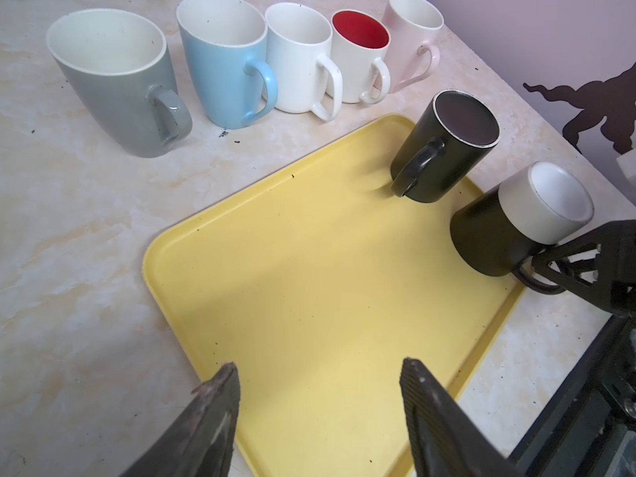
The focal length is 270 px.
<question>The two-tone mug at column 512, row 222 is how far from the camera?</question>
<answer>10.3 in</answer>
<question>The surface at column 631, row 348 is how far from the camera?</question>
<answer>12.1 in</answer>
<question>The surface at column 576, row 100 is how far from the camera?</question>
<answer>20.2 in</answer>
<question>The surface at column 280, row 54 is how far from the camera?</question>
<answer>11.5 in</answer>
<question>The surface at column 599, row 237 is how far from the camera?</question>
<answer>8.6 in</answer>
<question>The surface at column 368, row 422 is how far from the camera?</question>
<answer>8.9 in</answer>
